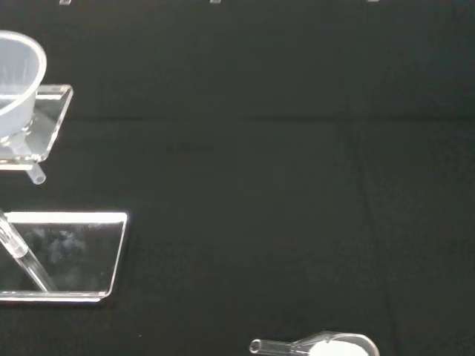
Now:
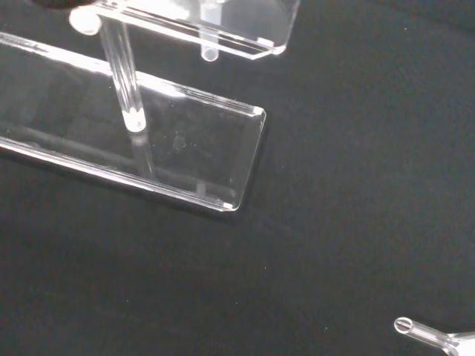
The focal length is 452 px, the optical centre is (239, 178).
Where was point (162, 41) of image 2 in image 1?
[37, 185]
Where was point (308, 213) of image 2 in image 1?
[170, 281]
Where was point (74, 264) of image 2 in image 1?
out of view
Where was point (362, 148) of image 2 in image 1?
[207, 219]
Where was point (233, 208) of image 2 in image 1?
[105, 294]
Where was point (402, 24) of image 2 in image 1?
[225, 125]
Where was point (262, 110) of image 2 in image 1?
[124, 214]
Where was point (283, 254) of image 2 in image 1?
[153, 319]
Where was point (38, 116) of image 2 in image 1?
out of view
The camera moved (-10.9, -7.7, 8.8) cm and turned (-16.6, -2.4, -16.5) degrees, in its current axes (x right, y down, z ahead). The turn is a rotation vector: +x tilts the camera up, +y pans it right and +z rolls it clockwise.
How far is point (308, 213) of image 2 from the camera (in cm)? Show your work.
Same point in image 1: (170, 281)
Lens distortion: small
Corrected for the turn = (170, 281) rotated by (16.6, 2.4, 16.5) degrees = (183, 129)
Shift in x = 183 - 308 = -125 px
Pixels from centre = 183 - 239 = -56 px
Depth = (focal length · move right - pixels from centre · move ahead) / shift = (452 · (-10.9) - (-56) · 8.8) / (-125) = (-4926.8 - (-492.8)) / (-125) = -4434 / (-125) = 35.5 cm
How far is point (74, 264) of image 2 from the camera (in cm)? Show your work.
Same point in image 1: out of view, so can't triangulate
Depth by eye ≈ 32.6 cm
